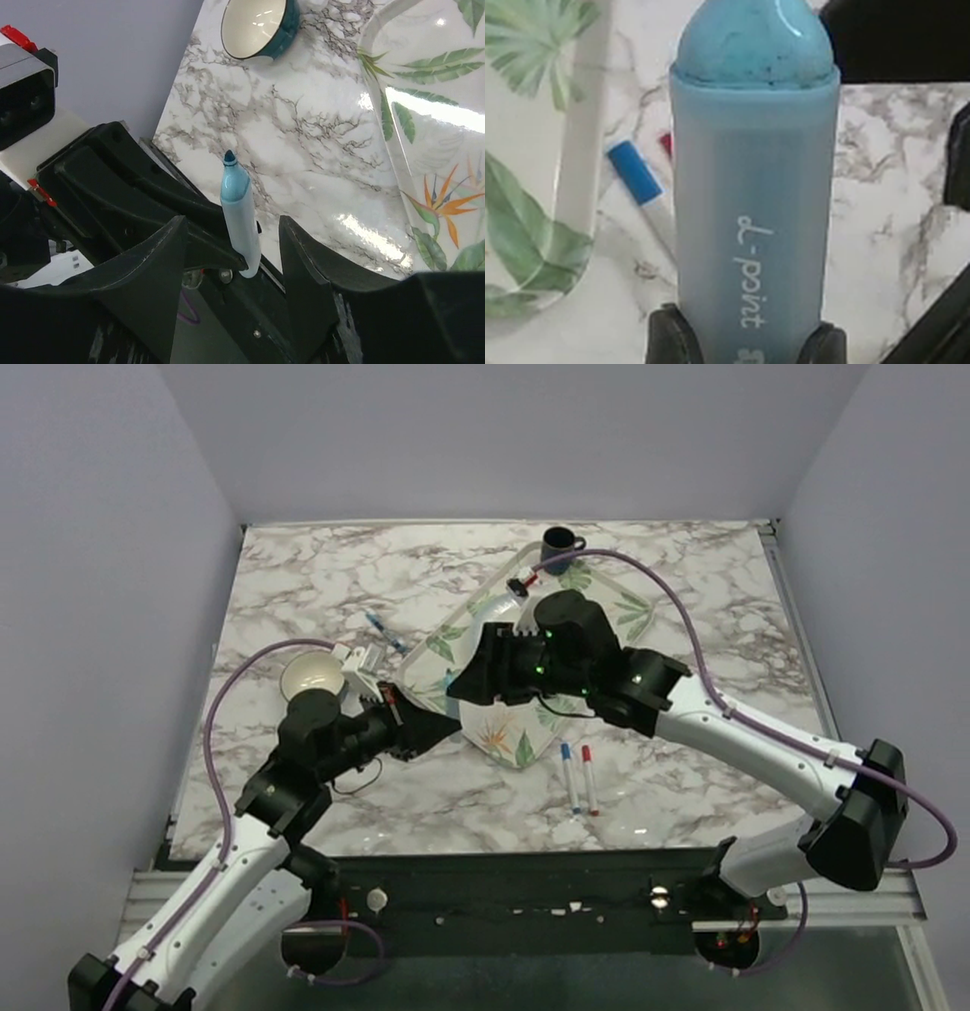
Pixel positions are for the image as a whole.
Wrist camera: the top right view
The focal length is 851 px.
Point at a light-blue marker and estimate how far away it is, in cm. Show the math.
Location: (750, 203)
Opposite edges: (674, 180), (833, 176)
Apparent size = sqrt((833 - 674)^2 + (180 - 176)^2) = 159 px
Actual size: about 2.3 cm
Depth = focal length * actual size / apparent size = 851 * 2.3 / 159 = 12.3 cm
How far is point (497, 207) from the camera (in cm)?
34.7
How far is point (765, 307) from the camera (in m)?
0.130
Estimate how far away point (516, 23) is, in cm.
37.7
